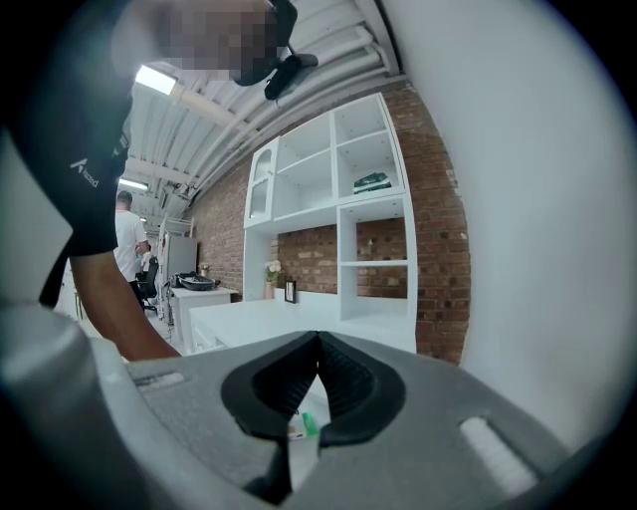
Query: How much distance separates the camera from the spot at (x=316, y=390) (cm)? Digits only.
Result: 24
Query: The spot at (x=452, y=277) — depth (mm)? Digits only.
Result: 622
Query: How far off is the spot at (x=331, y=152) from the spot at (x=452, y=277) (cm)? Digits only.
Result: 90
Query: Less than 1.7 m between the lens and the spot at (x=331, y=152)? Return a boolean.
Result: True
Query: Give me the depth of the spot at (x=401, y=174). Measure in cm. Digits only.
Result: 51
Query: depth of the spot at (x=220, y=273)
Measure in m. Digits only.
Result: 1.86
